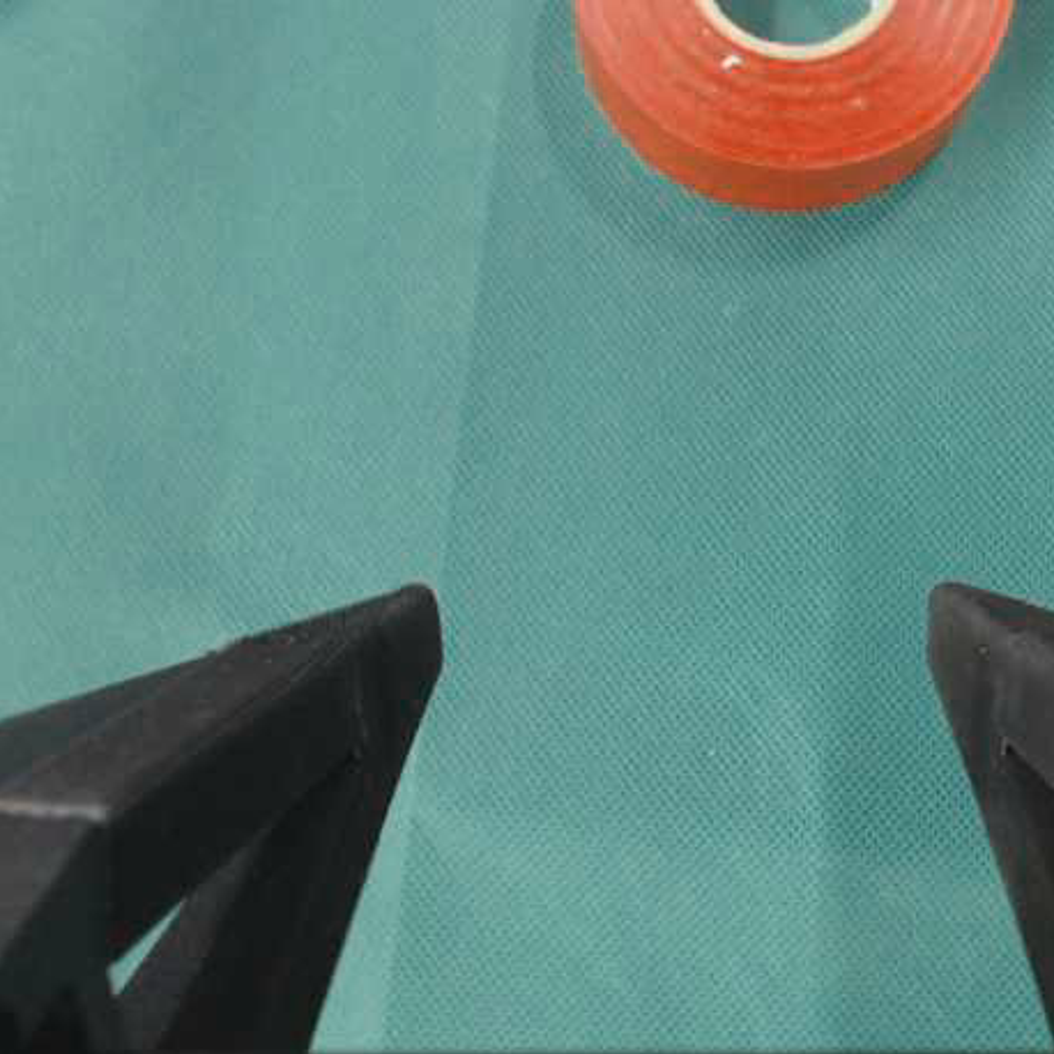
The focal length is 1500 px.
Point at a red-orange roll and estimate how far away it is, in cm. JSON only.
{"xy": [790, 81], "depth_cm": 24.3}
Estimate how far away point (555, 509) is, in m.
0.25
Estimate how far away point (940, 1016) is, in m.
0.24
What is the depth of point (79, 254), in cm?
25.5
